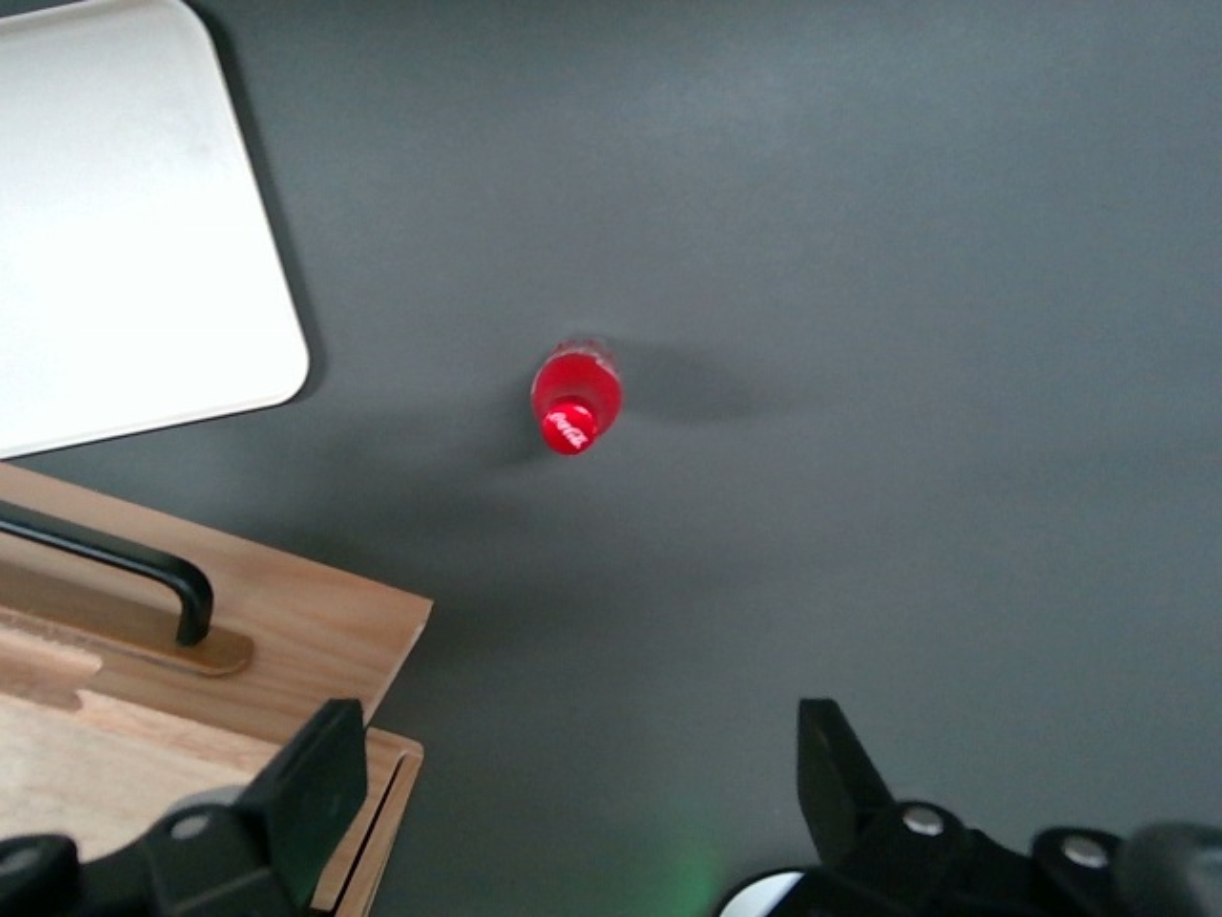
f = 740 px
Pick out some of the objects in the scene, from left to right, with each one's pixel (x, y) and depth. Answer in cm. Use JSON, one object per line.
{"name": "white tray", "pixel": [142, 283], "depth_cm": 51.1}
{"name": "red bottle", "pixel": [575, 396], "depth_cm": 37.2}

